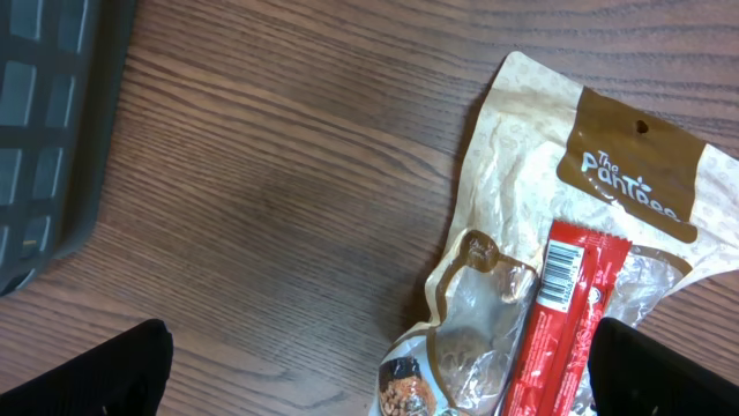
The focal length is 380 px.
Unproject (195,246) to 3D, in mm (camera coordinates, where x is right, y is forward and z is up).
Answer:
(-111, 238, -24)

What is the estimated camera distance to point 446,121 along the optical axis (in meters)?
0.213

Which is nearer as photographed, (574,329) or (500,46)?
(574,329)

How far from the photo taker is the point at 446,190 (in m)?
0.218

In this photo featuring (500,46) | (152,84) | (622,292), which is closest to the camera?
(622,292)

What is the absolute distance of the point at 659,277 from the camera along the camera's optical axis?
0.590ft

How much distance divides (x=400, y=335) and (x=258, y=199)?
0.121m

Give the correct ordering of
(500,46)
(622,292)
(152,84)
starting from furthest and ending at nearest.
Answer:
(152,84)
(500,46)
(622,292)

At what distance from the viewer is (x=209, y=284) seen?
0.788 ft

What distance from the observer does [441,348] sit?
8.21 inches

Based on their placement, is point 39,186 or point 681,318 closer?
point 39,186

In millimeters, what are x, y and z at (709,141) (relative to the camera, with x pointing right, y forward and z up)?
(183, 201, 36)

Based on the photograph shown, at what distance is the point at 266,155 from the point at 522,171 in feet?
0.474

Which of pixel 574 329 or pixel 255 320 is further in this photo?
pixel 255 320

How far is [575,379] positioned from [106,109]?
11.72 inches

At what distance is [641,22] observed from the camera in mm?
196

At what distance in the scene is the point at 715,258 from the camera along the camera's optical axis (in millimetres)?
182

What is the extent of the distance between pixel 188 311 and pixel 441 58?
0.222 meters

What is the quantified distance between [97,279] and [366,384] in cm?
19.1

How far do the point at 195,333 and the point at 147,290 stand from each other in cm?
4.3

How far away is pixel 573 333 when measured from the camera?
0.184 meters

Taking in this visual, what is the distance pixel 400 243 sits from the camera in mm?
225

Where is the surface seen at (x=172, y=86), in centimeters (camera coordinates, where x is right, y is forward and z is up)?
(-12.0, 22.5, 7.4)
